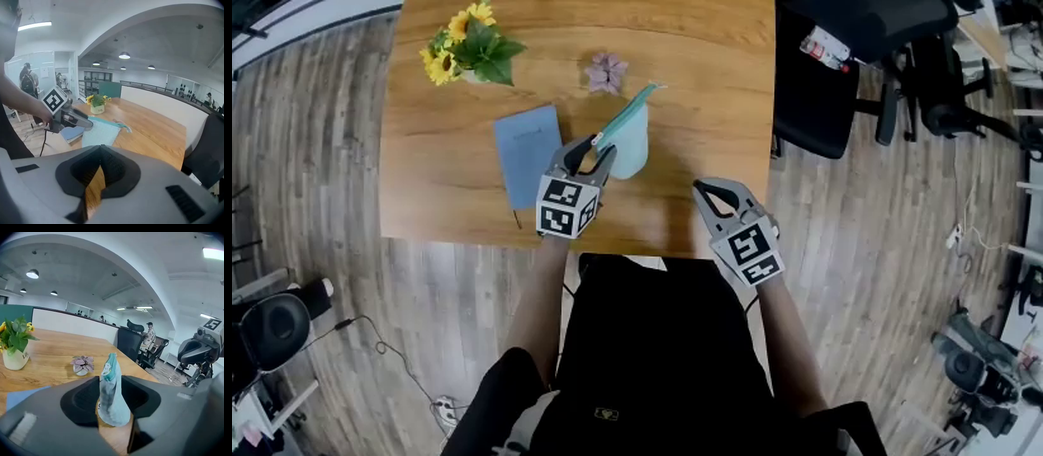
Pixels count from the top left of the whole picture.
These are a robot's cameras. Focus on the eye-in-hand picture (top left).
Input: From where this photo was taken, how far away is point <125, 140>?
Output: 0.4 m
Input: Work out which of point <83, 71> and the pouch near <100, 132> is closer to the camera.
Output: The pouch near <100, 132>
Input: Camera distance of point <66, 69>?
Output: 3.0 m
